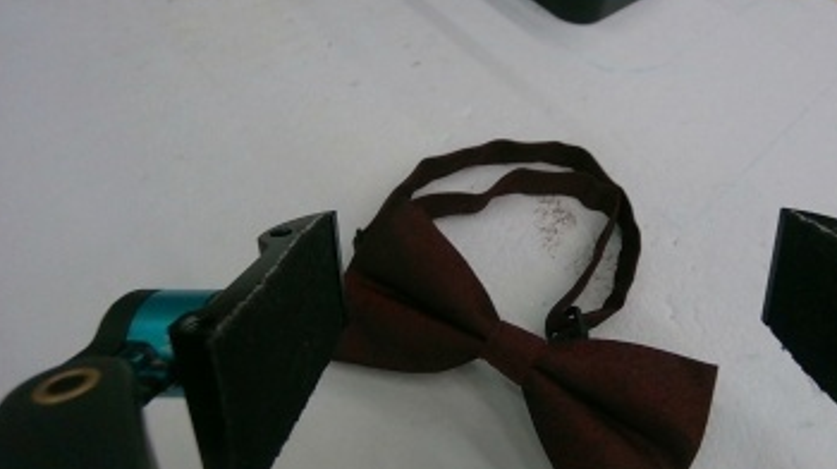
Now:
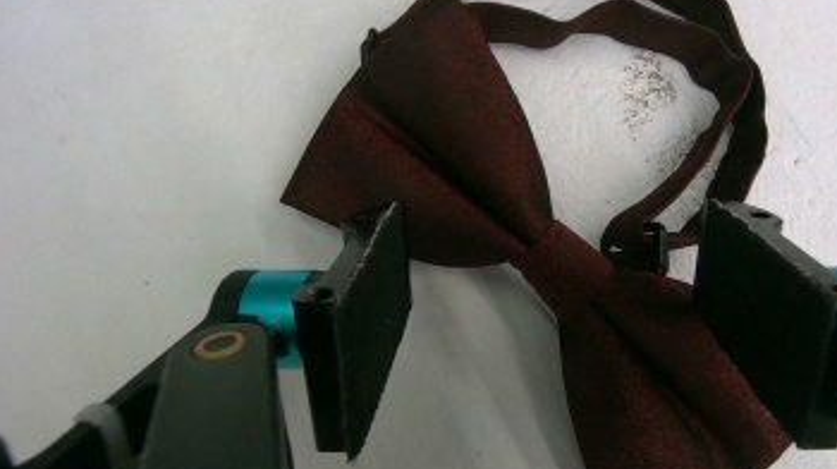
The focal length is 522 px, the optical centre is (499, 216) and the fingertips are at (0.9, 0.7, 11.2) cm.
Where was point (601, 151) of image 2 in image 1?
[531, 271]
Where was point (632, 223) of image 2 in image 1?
[559, 313]
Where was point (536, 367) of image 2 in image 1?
[518, 431]
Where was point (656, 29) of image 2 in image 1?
[548, 181]
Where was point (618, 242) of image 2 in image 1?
[556, 329]
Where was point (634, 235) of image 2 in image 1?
[563, 321]
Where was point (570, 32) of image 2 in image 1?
[490, 197]
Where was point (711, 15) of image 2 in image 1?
[583, 163]
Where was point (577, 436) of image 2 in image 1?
out of view
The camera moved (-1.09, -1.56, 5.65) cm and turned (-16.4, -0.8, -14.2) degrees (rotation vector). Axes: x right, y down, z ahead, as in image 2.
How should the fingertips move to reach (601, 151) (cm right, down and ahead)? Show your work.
Match in image 1: (531, 271)
Lens distortion: small
Corrected for the turn = (531, 271) rotated by (16.4, 0.8, 14.2) degrees = (543, 129)
Disparity in x = 543 - 601 = -58 px
Pixels from centre = 543 - 499 = 44 px
Depth = (focal length * move right - pixels from centre * move ahead) / disparity = (522 * (-1.09) - 44 * 5.65) / (-58) = (-568.98 - 248.6) / (-58) = -817.58 / (-58) = 14.1 cm
Right of the camera = (x - centre x) * depth / focal length = (601 - 499) * 14.1 / 522 = 2.8 cm
Down from the camera = (y - centre y) * depth / focal length = (151 - 216) * 14.1 / 522 = -1.8 cm
Offset = (right, down, depth) - fingertips = (2.8, -1.8, 14.1) - (0.9, 0.7, 11.2) = (1.9, -2.5, 2.9) cm
Between the fingers? no
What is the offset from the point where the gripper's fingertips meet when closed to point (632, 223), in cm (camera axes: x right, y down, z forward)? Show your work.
Match in image 1: (559, 313)
Lens distortion: small
Corrected for the turn = (559, 313) rotated by (16.4, 0.8, 14.2) degrees = (558, 176)
Disparity in x = 558 - 632 = -74 px
Pixels from centre = 558 - 499 = 59 px
Depth = (focal length * move right - pixels from centre * move ahead) / disparity = (522 * (-1.09) - 59 * 5.65) / (-74) = (-568.98 - 333.35) / (-74) = -902.33 / (-74) = 12.2 cm
Right of the camera = (x - centre x) * depth / focal length = (632 - 499) * 12.2 / 522 = 3.1 cm
Down from the camera = (y - centre y) * depth / focal length = (223 - 216) * 12.2 / 522 = 0.2 cm
Offset = (right, down, depth) - fingertips = (3.1, 0.2, 12.2) - (0.9, 0.7, 11.2) = (2.2, -0.5, 1.0) cm
Between the fingers? maybe
